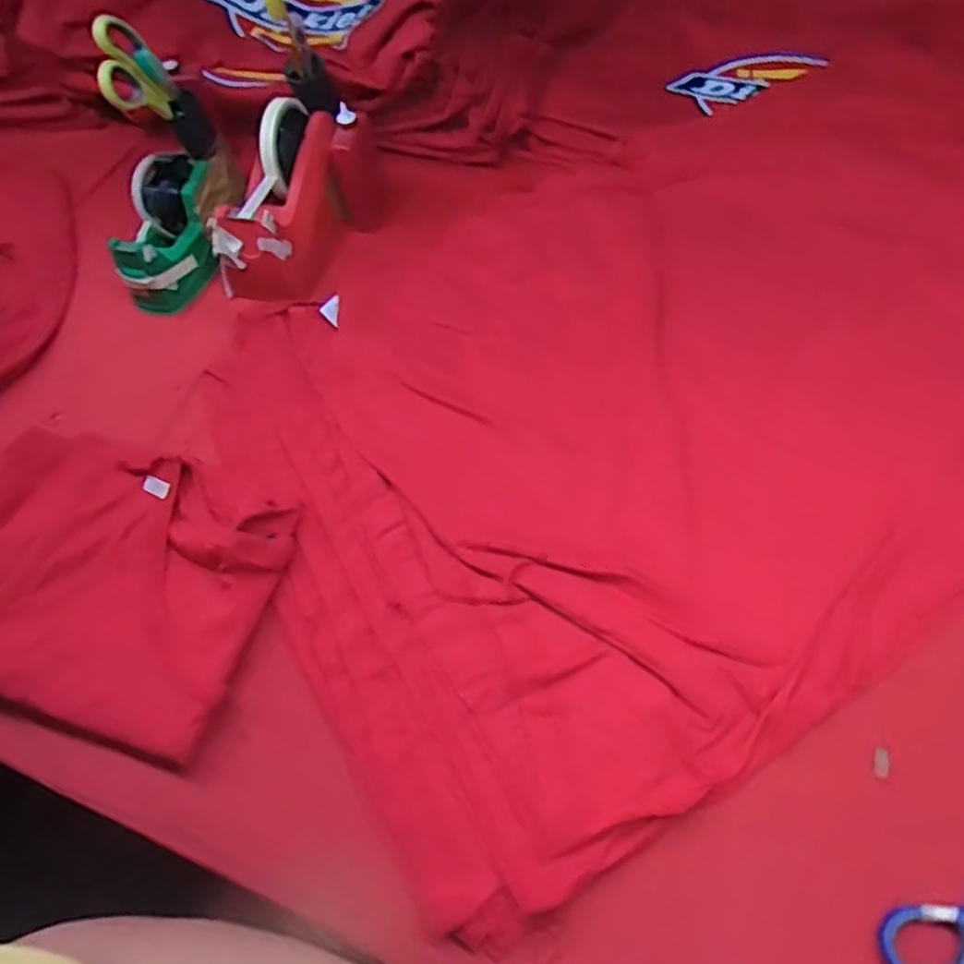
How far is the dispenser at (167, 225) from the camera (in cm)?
67.5
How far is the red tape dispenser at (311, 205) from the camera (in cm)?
66.6
